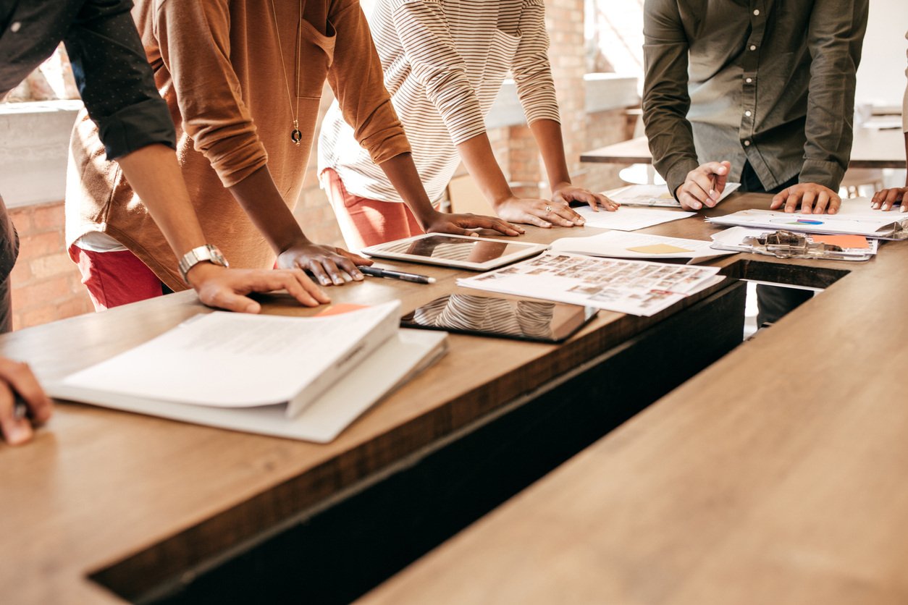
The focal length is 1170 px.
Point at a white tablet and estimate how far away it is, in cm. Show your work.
Position in the image: (456, 251)
Endpoints: (363, 250), (545, 250)
Size in the image = 545 - 363 = 182 px
Physical size ≈ 25.6 cm
Depth = focal length * physical size / size in the image = 1170 * 25.6 / 182 = 164.6 cm
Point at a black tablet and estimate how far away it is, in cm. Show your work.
Position in the image: (500, 318)
Endpoints: (404, 315), (589, 319)
Size in the image = sqrt((589 - 404)^2 + (319 - 315)^2) = 185 px
Physical size ≈ 21.1 cm
Depth = focal length * physical size / size in the image = 1170 * 21.1 / 185 = 133.4 cm
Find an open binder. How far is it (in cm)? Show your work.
Position in the image: (261, 370)
Endpoints: (48, 389), (443, 351)
Size in the image = sqrt((443 - 48)^2 + (389 - 351)^2) = 397 px
Physical size ≈ 38.7 cm
Depth = focal length * physical size / size in the image = 1170 * 38.7 / 397 = 114.1 cm
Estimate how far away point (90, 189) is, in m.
1.688
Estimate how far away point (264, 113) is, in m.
1.801
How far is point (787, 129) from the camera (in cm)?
223.3
